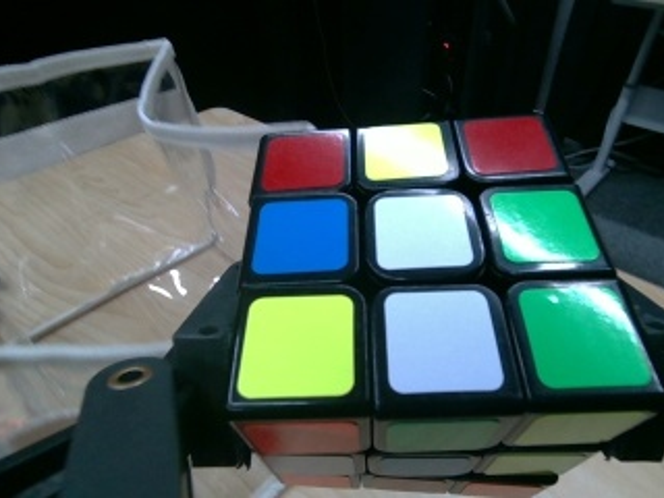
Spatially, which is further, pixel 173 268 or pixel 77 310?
pixel 173 268

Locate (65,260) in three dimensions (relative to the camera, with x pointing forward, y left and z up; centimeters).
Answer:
(46.5, 25.9, -1.1)

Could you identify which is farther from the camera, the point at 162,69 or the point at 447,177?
the point at 162,69

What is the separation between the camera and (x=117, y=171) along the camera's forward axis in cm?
59.9

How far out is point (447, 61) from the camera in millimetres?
1830

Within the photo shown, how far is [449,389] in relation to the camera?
0.198 ft

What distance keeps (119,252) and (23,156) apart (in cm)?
18.0

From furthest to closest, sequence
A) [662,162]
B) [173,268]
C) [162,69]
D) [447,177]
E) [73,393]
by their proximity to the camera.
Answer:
[662,162] → [173,268] → [73,393] → [162,69] → [447,177]

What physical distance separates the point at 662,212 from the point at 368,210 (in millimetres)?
1937

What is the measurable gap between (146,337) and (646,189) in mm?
1943

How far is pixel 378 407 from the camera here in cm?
6.1

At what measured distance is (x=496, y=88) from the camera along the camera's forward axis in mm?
2050

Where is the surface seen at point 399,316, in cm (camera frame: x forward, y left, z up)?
(6.7, -1.0, -1.0)

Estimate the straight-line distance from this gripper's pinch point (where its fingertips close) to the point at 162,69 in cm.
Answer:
26.8

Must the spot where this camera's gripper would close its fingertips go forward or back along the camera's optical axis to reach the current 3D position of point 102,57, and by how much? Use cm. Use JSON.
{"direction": "forward", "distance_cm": 20.6}

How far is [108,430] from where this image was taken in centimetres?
5.9

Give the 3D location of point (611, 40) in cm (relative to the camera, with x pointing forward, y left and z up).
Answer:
(167.5, -109.9, 82.3)

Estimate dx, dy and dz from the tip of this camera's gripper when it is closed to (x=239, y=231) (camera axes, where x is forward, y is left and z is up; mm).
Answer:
(378, 115, 25)

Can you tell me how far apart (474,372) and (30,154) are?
336mm

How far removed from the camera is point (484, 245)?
0.075m

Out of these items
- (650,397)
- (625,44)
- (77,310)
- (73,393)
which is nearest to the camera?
(650,397)

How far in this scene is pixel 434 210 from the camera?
79 mm

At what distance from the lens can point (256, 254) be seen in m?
0.077

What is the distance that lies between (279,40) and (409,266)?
1660 millimetres

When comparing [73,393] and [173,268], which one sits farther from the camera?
[173,268]

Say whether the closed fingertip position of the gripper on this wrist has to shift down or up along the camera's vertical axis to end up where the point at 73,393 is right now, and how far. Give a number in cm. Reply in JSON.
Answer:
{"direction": "down", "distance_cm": 9.8}

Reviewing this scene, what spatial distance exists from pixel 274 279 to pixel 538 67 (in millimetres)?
2248
